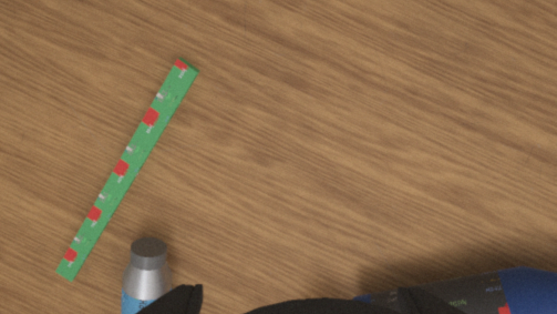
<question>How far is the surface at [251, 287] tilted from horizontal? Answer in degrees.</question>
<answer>Approx. 0°</answer>
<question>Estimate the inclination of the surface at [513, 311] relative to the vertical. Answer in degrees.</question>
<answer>Approx. 55°</answer>
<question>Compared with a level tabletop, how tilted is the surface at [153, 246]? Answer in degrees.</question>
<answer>Approx. 90°</answer>
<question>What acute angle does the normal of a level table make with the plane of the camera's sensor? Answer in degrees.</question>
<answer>Approx. 66°</answer>
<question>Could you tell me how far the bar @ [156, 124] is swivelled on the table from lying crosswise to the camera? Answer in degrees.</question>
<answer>Approx. 56°</answer>
